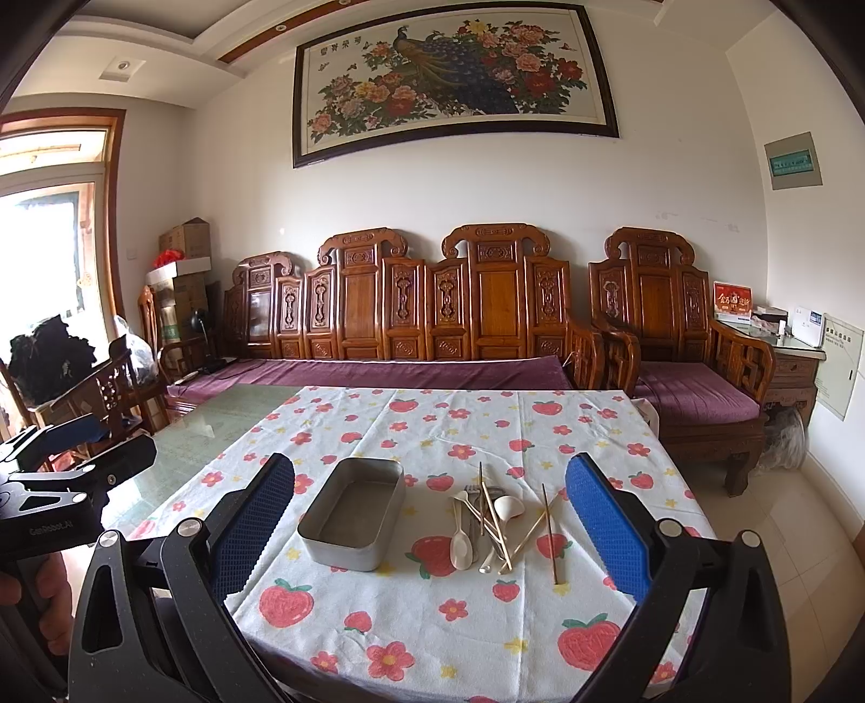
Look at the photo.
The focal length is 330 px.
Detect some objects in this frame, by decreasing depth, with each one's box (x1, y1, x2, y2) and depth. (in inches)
cardboard box: [158, 217, 211, 258]; 68.2 in
cardboard box: [145, 257, 211, 286]; 64.0 in
cardboard box: [152, 273, 209, 343]; 63.7 in
carved wooden sofa: [223, 224, 604, 388]; 60.1 in
purple seat cushion: [168, 356, 572, 405]; 51.9 in
wooden armchair: [589, 228, 775, 495]; 40.2 in
purple seat cushion: [635, 362, 760, 427]; 37.6 in
white spoon: [478, 495, 524, 574]; 18.6 in
white spoon: [450, 503, 473, 571]; 16.2 in
floral tablecloth: [132, 386, 713, 703]; 12.0 in

